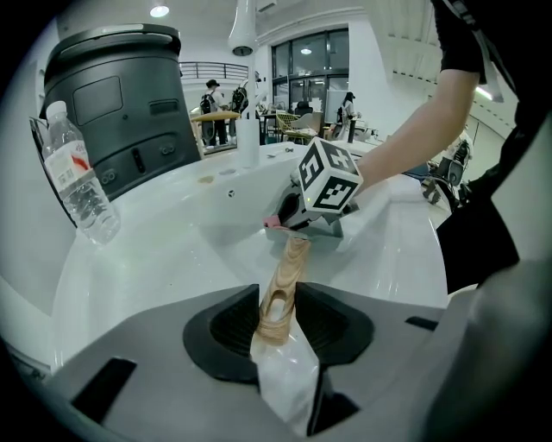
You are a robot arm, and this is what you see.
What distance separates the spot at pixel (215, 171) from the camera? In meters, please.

0.289 meters

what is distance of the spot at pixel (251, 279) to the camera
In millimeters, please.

232 millimeters

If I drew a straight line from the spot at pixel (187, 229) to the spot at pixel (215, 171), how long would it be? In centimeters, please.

15.3 centimeters

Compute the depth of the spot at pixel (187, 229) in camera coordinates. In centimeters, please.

22.2 centimeters

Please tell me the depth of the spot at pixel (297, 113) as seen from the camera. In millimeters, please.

2813 millimeters

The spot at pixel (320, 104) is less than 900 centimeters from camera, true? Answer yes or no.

yes

